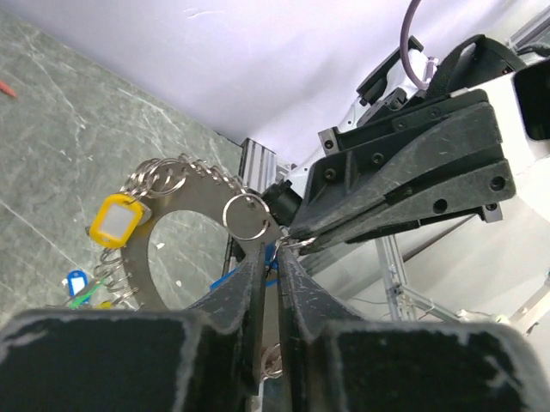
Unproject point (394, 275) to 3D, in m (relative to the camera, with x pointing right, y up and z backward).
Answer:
(0.344, -0.195, -0.965)

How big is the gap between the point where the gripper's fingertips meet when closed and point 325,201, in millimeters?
38

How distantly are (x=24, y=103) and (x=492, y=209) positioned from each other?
681mm

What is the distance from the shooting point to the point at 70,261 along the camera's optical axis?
46.2 centimetres

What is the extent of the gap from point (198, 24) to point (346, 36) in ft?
1.035

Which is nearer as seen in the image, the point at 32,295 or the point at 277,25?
the point at 32,295

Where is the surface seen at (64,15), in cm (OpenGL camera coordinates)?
(-44.1, 40.4, -69.9)

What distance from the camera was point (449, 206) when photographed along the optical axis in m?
0.175

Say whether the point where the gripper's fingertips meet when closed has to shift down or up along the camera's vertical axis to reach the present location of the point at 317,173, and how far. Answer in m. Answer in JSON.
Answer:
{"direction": "up", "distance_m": 0.040}

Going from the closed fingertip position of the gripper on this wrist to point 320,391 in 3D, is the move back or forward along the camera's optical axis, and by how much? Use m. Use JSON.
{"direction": "back", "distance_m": 0.114}

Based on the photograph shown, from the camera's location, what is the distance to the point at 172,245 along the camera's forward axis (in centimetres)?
57.6

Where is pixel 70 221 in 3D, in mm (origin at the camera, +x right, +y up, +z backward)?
(-301, -20, -494)

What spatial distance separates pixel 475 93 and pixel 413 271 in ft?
4.883

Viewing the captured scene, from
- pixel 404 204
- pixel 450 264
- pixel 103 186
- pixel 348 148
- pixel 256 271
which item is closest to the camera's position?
pixel 256 271

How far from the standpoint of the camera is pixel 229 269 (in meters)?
0.621

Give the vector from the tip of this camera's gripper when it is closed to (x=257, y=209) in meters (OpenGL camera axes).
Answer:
(-0.010, 0.018, -0.019)

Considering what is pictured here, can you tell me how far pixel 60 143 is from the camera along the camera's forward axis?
0.557 metres

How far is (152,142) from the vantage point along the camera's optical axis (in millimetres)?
687

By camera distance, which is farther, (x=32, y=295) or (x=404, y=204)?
(x=32, y=295)

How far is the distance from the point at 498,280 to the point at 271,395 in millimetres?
1447

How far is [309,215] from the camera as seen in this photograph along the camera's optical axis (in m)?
0.155

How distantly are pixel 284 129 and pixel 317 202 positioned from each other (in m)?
0.742

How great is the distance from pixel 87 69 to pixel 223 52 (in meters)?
0.288

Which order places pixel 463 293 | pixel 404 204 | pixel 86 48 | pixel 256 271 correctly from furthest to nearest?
pixel 463 293 → pixel 86 48 → pixel 404 204 → pixel 256 271

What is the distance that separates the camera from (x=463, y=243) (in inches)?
54.66

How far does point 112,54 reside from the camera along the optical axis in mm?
755
